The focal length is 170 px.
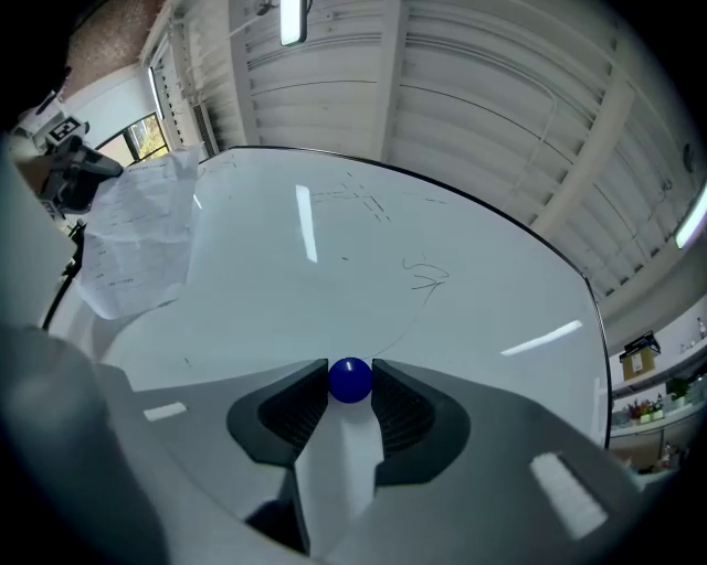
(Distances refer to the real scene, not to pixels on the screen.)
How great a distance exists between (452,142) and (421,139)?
0.833 ft

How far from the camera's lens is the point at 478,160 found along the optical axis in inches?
38.50

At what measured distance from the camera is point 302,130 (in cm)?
143.4

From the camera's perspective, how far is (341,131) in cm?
129.8

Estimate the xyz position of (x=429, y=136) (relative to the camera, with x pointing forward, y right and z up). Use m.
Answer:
(1.030, 0.612, 1.171)

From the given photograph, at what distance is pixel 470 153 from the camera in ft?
3.210

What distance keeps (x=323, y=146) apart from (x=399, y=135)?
83.0 cm

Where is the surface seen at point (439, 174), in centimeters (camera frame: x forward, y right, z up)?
(124.0, 75.9, 94.0)

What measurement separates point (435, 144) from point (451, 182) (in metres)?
0.363

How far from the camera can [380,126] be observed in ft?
3.387

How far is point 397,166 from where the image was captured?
135.8 cm

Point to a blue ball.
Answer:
(349,380)

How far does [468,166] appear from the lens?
1055 millimetres

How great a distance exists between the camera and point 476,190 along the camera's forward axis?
1.165m
